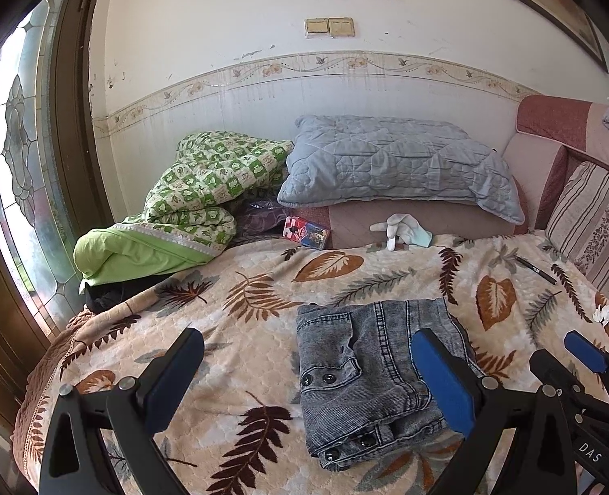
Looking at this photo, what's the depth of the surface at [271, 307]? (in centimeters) ~43.6 centimeters
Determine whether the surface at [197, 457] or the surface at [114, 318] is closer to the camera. the surface at [197, 457]
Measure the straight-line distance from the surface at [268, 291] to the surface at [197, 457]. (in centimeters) ~33.3 centimeters
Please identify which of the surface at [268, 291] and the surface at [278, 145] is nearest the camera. the surface at [268, 291]
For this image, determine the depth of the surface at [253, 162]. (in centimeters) ~61.2 centimeters
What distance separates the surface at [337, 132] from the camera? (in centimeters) ~58.1 centimeters
